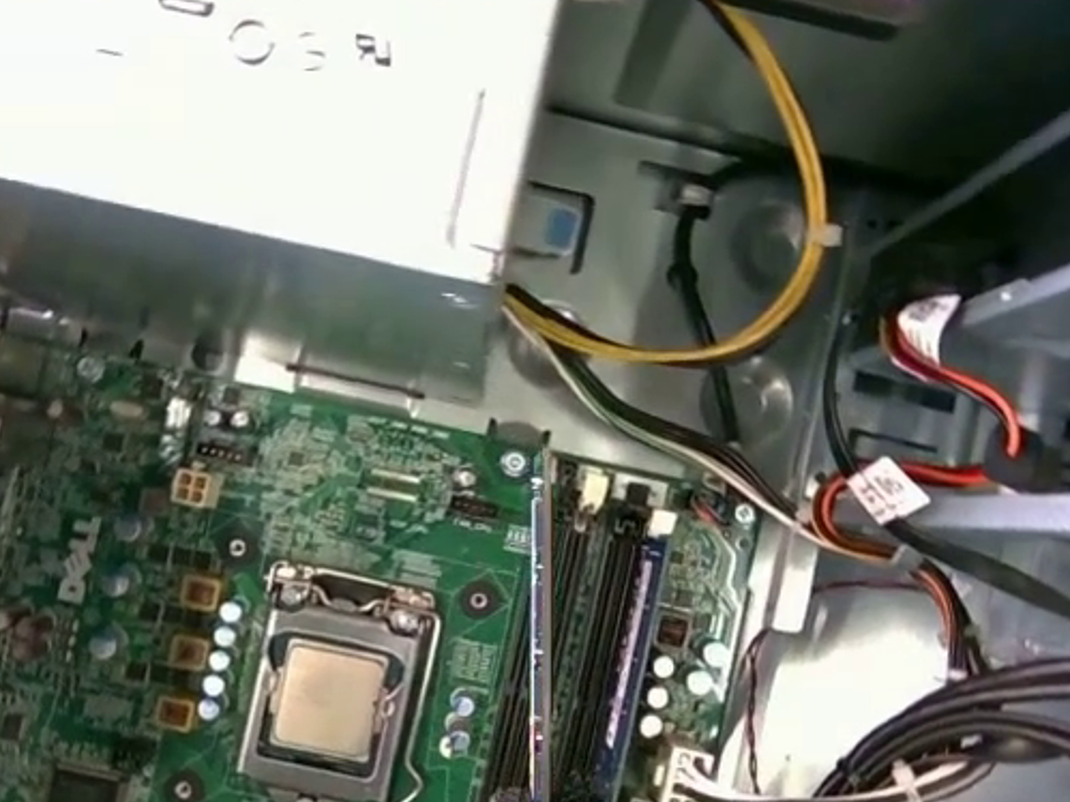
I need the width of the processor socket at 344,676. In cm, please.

4.9cm.

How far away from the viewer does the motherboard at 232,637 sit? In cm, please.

25.0cm.

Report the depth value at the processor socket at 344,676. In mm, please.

252mm.

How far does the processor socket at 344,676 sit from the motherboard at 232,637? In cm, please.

3.5cm.

